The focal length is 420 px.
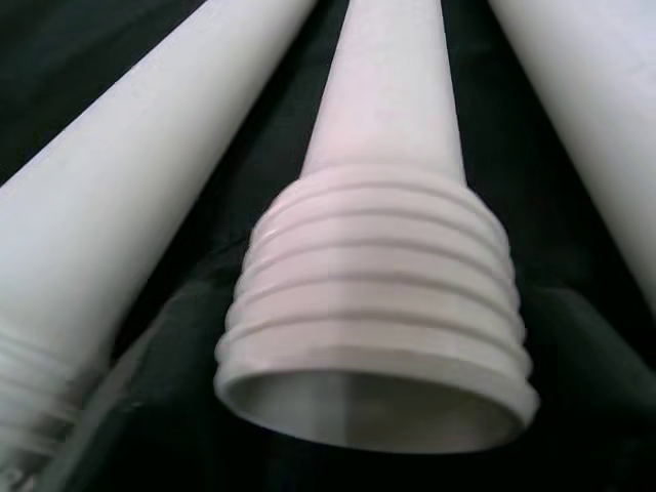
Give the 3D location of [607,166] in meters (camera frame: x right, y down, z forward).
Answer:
(0.063, -0.017, 0.093)

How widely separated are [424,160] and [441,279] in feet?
0.094

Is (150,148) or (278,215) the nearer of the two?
(278,215)

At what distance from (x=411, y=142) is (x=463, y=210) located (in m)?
0.021

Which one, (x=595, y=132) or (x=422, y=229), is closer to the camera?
(x=422, y=229)

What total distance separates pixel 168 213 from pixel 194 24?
0.071m

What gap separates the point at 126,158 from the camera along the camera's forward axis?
0.094 meters

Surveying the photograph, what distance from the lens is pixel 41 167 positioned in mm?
88

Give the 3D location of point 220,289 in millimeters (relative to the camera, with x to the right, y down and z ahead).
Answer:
(-19, 9, 75)

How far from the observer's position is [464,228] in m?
0.061

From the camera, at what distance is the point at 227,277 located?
0.081 metres

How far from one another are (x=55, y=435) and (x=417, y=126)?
82 mm

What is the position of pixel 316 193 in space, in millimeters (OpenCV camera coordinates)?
(-2, -7, 65)

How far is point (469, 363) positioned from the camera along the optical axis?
52 mm

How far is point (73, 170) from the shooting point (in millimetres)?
88

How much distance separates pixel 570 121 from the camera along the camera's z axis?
105 millimetres

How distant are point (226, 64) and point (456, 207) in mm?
91

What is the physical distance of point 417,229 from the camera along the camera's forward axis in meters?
0.058

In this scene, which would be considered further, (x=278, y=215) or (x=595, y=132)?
(x=595, y=132)

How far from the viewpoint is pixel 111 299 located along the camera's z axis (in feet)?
0.260
